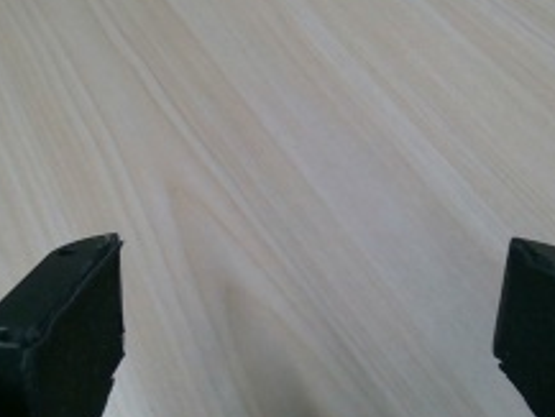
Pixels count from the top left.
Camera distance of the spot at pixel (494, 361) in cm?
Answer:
Depth: 14.4 cm.
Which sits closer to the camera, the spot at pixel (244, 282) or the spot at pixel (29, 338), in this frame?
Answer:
The spot at pixel (29, 338), I think.
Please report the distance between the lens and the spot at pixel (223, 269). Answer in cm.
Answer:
Maybe 16.2 cm.
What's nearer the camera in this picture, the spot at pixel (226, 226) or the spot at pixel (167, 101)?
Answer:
Going with the spot at pixel (226, 226).
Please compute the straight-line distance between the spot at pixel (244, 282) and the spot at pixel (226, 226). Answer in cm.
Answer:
approx 2.0 cm
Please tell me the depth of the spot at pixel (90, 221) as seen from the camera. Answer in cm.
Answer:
That's 17.3 cm.
